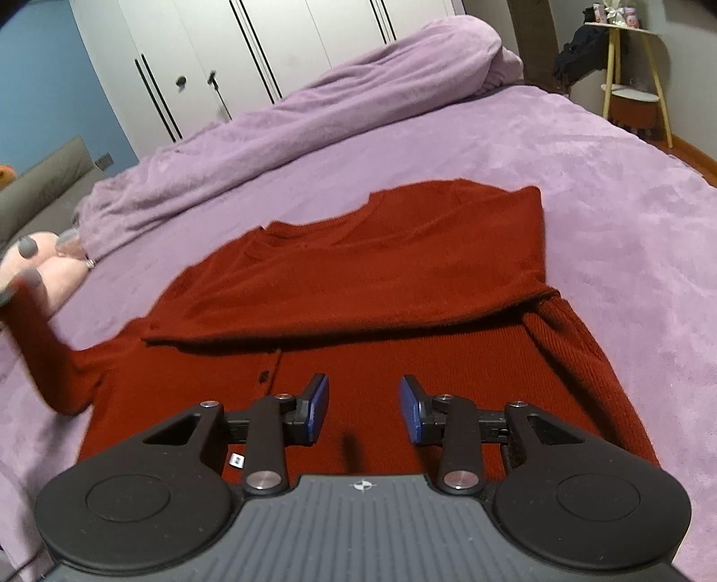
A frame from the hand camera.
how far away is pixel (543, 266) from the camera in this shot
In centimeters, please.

21 centimeters

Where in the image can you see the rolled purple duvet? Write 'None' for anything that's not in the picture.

(314, 99)

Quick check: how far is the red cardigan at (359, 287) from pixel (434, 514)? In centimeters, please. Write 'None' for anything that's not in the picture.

23 centimeters

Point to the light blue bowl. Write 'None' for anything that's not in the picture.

None

